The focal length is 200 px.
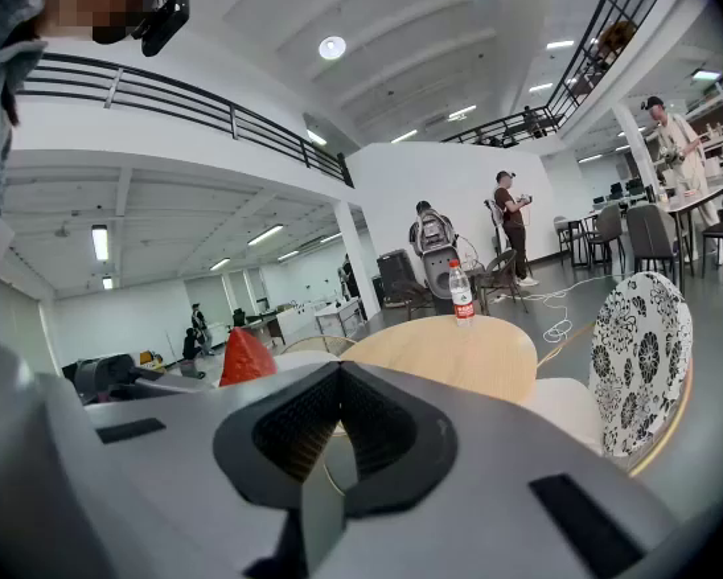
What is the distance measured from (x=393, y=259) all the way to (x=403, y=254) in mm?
251

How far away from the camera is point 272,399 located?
68 mm

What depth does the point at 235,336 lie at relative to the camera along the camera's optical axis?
0.451ft

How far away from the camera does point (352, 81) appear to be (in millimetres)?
3248

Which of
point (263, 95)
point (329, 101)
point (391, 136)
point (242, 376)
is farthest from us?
point (391, 136)

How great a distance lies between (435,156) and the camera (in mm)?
3233

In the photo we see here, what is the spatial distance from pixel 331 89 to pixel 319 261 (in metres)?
4.60

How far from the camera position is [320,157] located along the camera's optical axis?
11.278ft

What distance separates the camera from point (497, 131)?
11.759 feet

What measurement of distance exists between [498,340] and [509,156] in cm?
415.9

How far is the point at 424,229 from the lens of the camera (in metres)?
1.58

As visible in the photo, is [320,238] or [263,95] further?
[320,238]

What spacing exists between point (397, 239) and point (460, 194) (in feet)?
4.79

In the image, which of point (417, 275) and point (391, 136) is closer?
point (417, 275)

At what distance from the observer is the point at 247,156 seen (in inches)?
69.67

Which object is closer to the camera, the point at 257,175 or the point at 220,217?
the point at 257,175

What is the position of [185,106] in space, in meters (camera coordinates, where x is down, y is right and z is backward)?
(-1.971, -1.895, -1.130)

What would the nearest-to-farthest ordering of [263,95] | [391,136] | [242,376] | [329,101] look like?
[242,376], [263,95], [329,101], [391,136]

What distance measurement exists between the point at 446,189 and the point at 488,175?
833 millimetres

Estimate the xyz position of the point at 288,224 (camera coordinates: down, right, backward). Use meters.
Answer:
(-1.495, -1.664, -4.215)

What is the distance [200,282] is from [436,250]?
6510 mm

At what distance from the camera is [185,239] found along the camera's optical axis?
2.88m

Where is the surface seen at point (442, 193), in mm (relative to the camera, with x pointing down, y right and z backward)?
(-1732, 1525, -3331)
